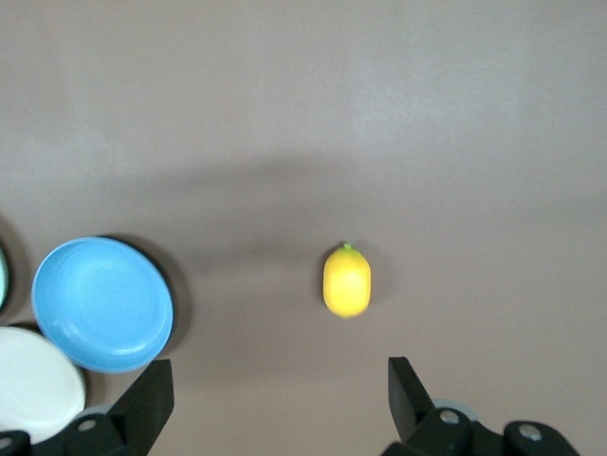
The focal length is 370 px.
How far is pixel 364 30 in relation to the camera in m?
0.42

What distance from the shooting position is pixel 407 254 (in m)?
0.48

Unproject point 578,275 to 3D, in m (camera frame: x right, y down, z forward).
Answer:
(0.351, 0.059, 0.469)

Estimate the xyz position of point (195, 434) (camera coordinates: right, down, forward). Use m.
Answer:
(-0.171, 0.319, 0.566)

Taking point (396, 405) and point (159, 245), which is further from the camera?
point (159, 245)

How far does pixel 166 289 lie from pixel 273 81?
301 millimetres

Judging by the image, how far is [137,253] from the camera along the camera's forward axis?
1.573 ft

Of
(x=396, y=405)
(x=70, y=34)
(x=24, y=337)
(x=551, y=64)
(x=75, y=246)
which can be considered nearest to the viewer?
(x=396, y=405)

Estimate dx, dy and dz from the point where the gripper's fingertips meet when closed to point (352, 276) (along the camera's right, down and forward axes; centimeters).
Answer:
(6.5, -0.4, 26.7)

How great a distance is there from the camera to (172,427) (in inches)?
22.26

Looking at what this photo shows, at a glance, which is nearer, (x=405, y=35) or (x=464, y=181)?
(x=405, y=35)

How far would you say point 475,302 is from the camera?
1.598 ft

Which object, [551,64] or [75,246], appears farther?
[75,246]

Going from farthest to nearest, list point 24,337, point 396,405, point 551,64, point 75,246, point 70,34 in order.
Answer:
point 24,337, point 75,246, point 70,34, point 551,64, point 396,405

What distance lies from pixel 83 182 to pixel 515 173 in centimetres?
55.4

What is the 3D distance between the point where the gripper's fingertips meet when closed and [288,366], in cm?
38.9

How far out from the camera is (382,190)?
1.515 feet

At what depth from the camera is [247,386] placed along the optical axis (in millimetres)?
540

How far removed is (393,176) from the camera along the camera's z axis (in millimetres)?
457

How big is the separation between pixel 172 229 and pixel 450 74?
397 mm

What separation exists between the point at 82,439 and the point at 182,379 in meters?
0.49

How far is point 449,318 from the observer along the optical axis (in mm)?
495

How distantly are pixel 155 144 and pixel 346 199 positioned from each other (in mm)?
255

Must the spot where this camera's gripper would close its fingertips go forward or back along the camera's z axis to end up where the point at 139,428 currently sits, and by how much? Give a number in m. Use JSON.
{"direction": "back", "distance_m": 0.045}

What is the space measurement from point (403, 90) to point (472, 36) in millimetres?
95

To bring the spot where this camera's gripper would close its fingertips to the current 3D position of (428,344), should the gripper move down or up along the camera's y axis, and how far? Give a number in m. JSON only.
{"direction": "down", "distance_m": 0.099}

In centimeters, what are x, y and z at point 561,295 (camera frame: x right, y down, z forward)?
(33.6, 8.7, 47.7)
